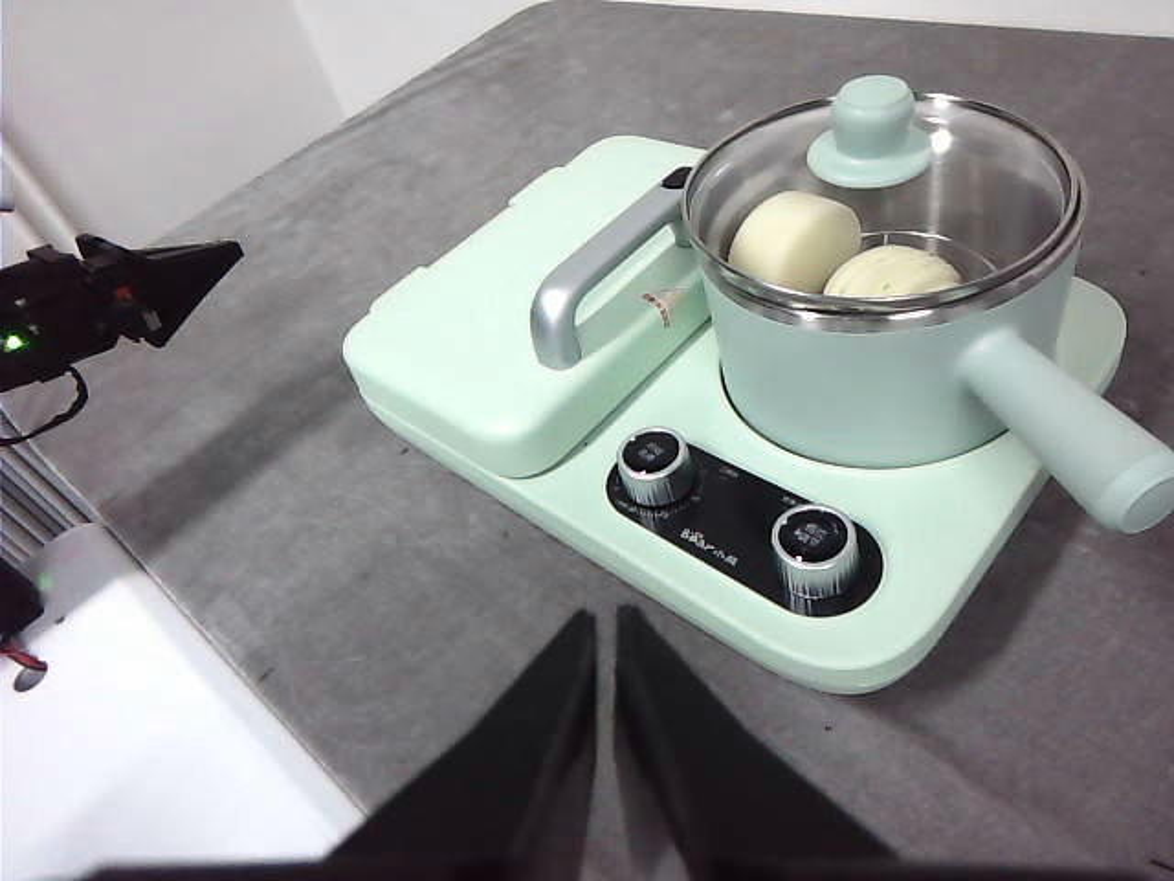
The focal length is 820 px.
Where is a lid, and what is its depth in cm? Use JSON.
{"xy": [947, 175], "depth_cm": 37.2}
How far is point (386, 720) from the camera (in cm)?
40.1
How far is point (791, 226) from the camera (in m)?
0.380
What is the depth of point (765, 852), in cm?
6.7
